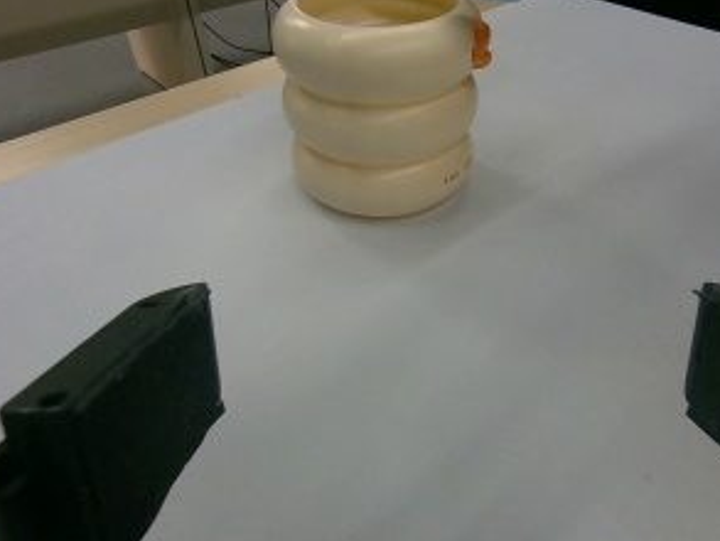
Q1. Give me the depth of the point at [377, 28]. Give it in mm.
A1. Roughly 229 millimetres

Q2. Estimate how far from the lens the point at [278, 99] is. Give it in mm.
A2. Roughly 397 millimetres

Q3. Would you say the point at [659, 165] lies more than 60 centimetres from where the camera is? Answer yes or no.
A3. No

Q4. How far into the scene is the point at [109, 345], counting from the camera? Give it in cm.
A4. Roughly 7.4 centimetres

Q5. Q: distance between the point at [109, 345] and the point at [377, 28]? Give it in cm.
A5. Roughly 19.7 centimetres

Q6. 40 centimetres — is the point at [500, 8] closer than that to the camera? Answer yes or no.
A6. No

